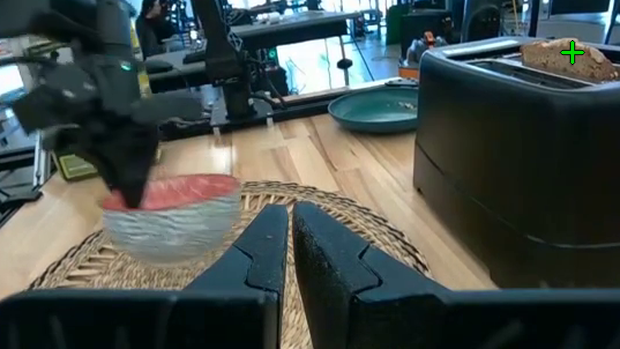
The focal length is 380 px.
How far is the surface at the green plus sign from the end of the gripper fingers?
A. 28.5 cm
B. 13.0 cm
A. 28.5 cm
